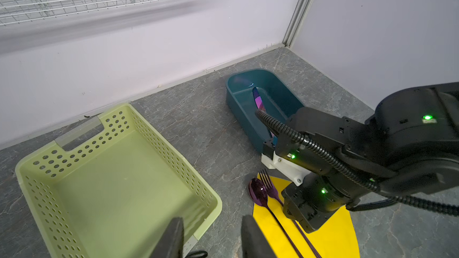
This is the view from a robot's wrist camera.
Query: Which horizontal direction, as seen in the wrist camera image, should the green basket at <106, 192> be moved so it's aligned with the gripper?
Result: right
Query: Is the dark spoon at <256, 186> to the left or right of the gripper in the image?
Result: right
